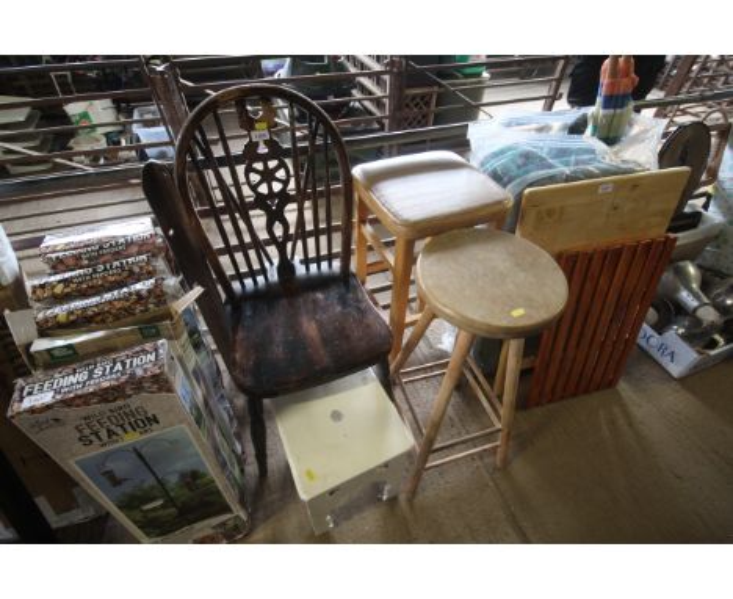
Prompt: If you measured the wooden panel @ <597, 317> with a tape, what would you get along its longest side?
Response: My estimate is 54.3 centimeters.

Prompt: Is the wooden panel @ <597, 317> or the wooden high stool @ <481, 308> the nearer one?
Response: Closer: the wooden high stool

Prompt: Which is farther away in this picture, the chair backrest @ <267, 187> or the cardboard box @ <137, 444>?
Response: Farther: the chair backrest

Prompt: Determine whether the cardboard box @ <137, 444> is narrower than 10 centimeters. Write 1 for yes and 0 for no.
Response: 0

Prompt: Length of the wooden high stool @ <481, 308>?
Response: Looks like 55.9 centimeters.

Prompt: Give me the width of the chair backrest @ <267, 187>, please.
Response: Approximately 40.1 centimeters.

Prompt: The cardboard box @ <137, 444> — how long is it?
Response: Approximately 49.5 centimeters.

